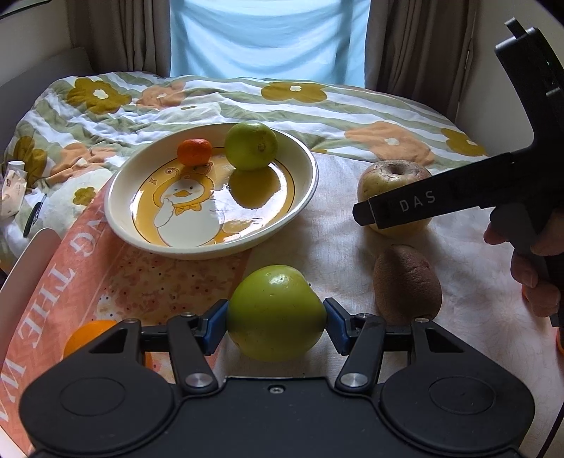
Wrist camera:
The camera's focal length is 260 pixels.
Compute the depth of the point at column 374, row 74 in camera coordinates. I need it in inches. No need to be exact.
Estimated at 45 in.
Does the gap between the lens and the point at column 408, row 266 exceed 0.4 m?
Nope.
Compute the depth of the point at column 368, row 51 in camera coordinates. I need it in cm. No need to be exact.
Around 107 cm.
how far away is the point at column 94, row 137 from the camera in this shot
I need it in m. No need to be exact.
Looks like 0.75 m.
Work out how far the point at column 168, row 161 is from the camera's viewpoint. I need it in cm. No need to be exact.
It's about 28 cm away.
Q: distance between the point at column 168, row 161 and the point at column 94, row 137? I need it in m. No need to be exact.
Roughly 0.78 m in a straight line.
